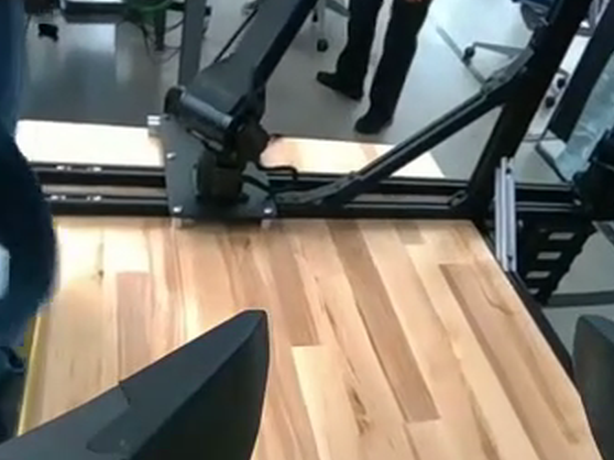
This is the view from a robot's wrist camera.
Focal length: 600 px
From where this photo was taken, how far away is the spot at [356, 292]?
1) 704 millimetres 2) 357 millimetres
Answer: 1)
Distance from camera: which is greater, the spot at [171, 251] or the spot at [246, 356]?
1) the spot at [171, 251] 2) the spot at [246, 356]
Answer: 1)
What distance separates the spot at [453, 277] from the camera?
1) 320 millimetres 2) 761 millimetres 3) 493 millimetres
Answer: 2)
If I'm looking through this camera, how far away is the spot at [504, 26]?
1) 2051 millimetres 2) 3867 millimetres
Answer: 2)
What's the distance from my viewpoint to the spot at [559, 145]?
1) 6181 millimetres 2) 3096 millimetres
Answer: 2)
